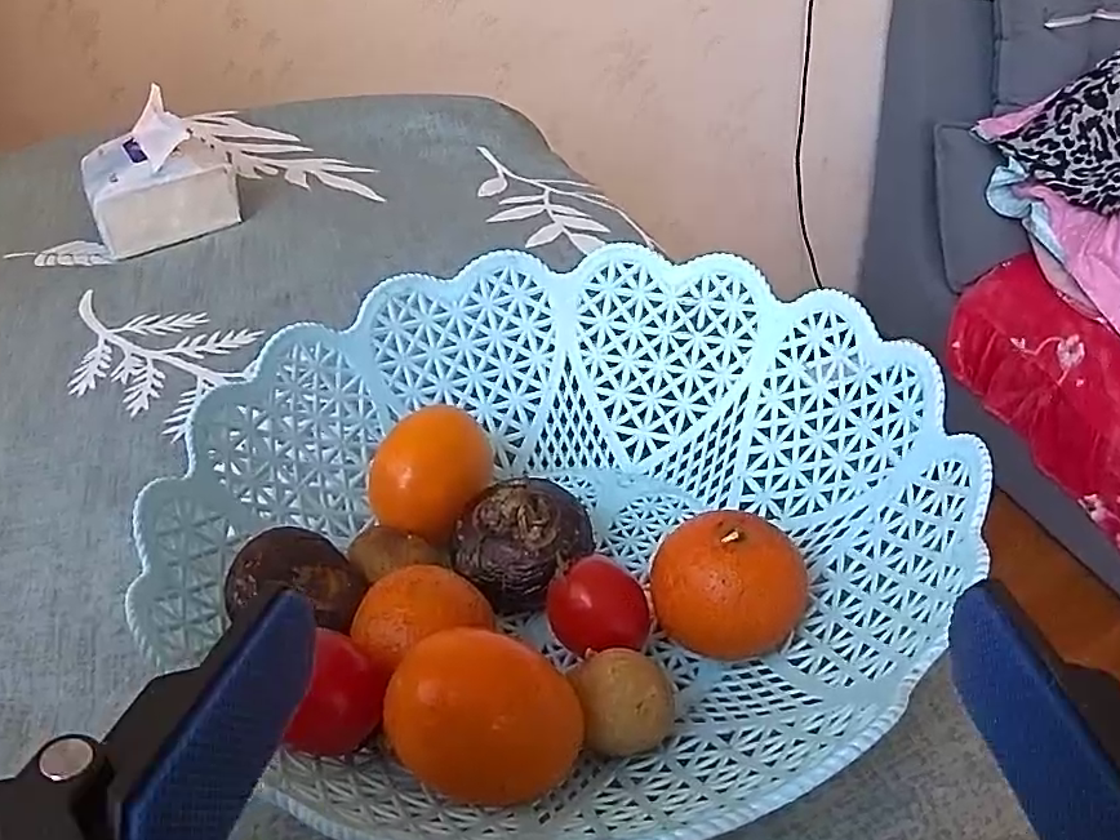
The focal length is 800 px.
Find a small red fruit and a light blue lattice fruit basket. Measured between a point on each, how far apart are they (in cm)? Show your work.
Small red fruit: at (594, 603), depth ≈ 18.4 cm
Light blue lattice fruit basket: at (658, 387), depth ≈ 27.1 cm
Gap across the image ≈ 5.3 cm
Depth gap = 27.1 − 18.4 = 8.7 cm
Straight-line distance = √(gap across the image² + depth gap²) = √(5.3² + 8.7²) = 10.2 cm
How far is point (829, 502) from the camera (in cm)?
22.2
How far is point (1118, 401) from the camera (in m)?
1.07
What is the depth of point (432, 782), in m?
0.14
